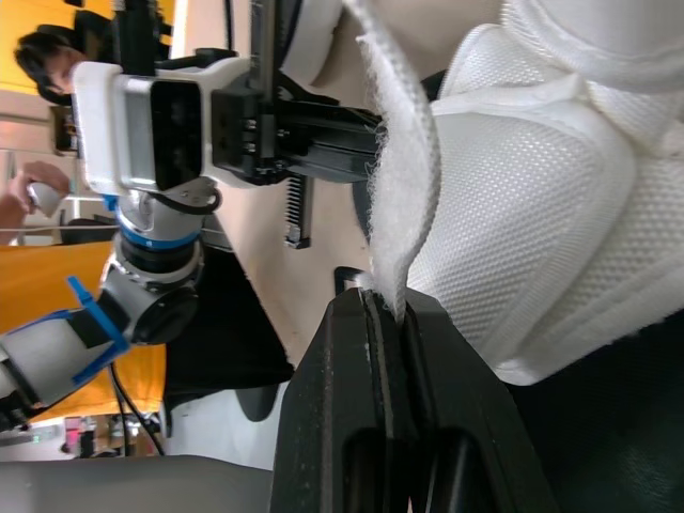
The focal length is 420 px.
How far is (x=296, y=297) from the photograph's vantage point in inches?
11.85

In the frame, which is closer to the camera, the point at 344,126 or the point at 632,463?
the point at 632,463

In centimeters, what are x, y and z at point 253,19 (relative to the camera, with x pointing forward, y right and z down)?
(15.7, -3.4, -9.1)

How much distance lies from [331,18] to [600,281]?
0.736ft

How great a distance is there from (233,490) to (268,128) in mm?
262

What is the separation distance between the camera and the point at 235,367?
817 mm

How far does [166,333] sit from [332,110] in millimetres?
279

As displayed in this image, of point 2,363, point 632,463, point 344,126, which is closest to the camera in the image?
point 632,463

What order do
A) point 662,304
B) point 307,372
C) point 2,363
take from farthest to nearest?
point 2,363, point 662,304, point 307,372

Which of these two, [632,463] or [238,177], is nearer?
[632,463]

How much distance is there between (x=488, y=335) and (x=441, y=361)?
0.161 ft

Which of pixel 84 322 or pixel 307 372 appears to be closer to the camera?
pixel 307 372

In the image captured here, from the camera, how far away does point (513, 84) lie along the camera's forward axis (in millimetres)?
113

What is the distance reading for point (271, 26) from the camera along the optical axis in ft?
0.507

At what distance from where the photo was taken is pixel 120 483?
0.917 ft

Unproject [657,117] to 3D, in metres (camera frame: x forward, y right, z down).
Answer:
(0.088, 0.068, -0.031)

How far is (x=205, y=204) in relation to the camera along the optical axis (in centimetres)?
28.1

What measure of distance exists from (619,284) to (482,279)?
0.030 metres

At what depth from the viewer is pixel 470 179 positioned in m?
0.110

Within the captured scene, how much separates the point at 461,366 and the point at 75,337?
0.350 metres

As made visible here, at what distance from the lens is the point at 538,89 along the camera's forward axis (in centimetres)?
10.3

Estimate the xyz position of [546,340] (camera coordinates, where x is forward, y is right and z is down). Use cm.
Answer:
(10.8, 5.4, 2.1)

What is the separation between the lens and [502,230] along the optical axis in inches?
3.93
